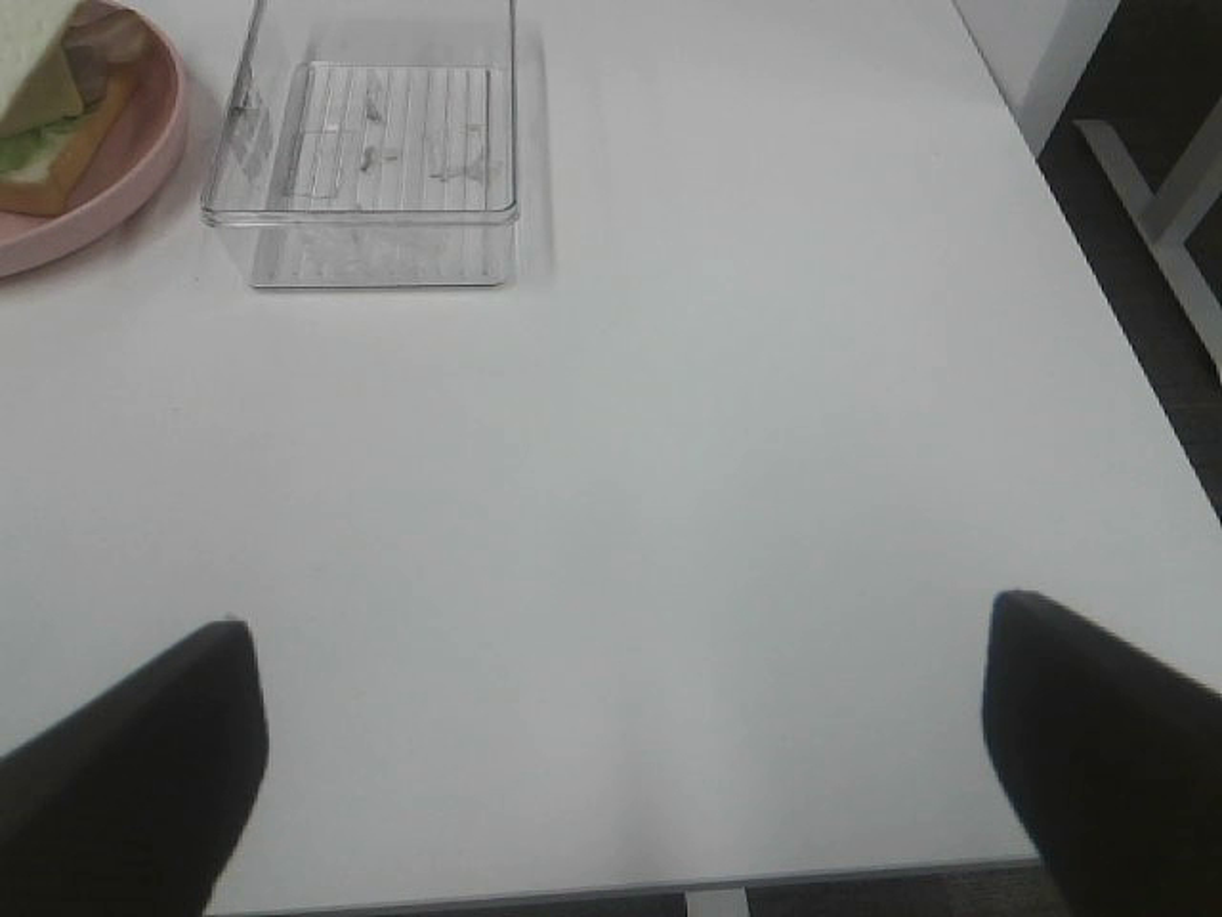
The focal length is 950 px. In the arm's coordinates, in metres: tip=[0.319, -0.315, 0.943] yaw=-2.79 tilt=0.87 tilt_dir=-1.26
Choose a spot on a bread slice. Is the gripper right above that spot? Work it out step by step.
Bread slice: pixel (35, 190)
Where the gripper would land: (559, 842)
Gap right in the image ≈ -0.242 m
Gap up in the image ≈ 0.275 m
Image right, in the arm's axes = (cos(yaw), sin(yaw)) = (cos(-2.79), sin(-2.79)) = (-0.939, -0.344)
Image up, in the arm's axes = (-sin(yaw), cos(yaw)) = (0.344, -0.939)
Move = gap right · image right + gap up · image up = -0.242 · (-0.939, -0.344) + 0.275 · (0.344, -0.939) = (0.322, -0.175) m
New position = tip + move = (0.319, -0.315) + (0.322, -0.175) = (0.641, -0.490) m
Distance to move = √(0.322² + (-0.175)²) = 0.366 m
Lined up (within 0.02 m)? 0.366 ≥ 0.02, so no
